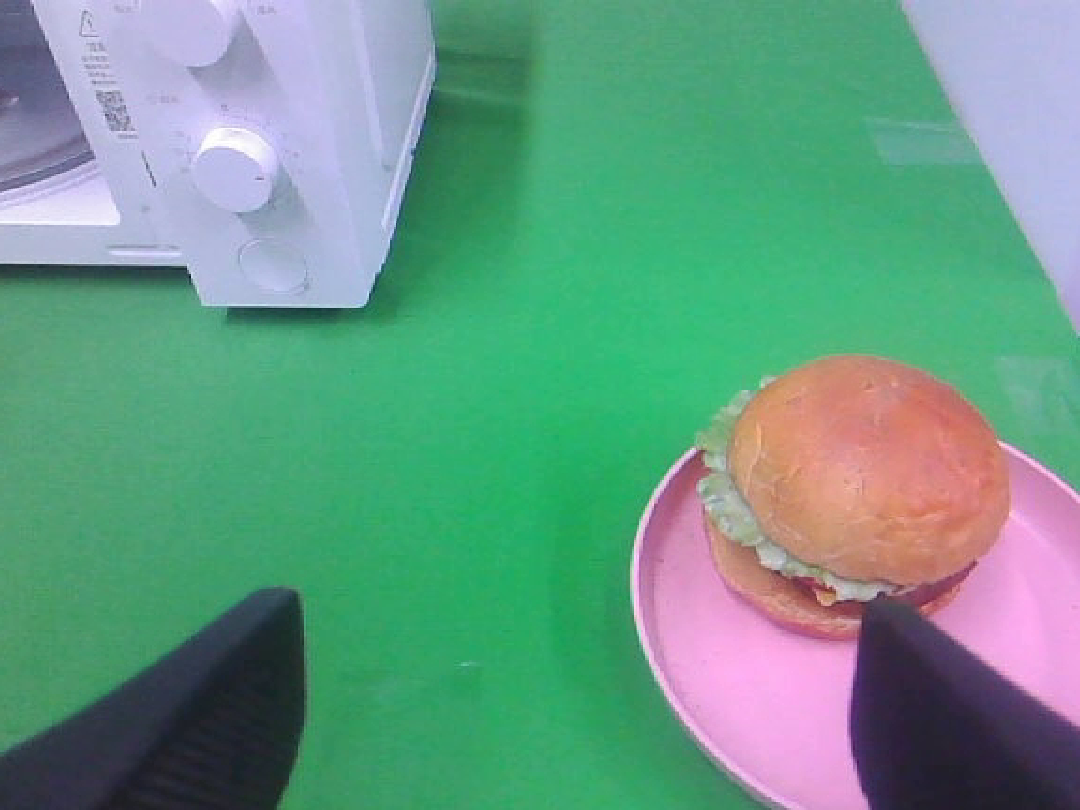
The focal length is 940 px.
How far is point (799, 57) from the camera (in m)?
0.744
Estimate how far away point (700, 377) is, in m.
0.501
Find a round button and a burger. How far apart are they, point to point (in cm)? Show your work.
Round button: at (190, 32), depth ≈ 38.6 cm
Burger: at (854, 488), depth ≈ 34.0 cm
Difference across the image ≈ 31.6 cm
Depth difference = 38.6 - 34.0 = 4.6 cm
Straight-line distance = √(difference across the image² + depth difference²) = √(31.6² + 4.6²) = 31.9 cm
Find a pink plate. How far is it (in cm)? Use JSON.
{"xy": [1058, 610], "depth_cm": 40.2}
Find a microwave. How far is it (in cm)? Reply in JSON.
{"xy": [224, 139], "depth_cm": 42.8}
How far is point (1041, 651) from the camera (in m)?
0.391
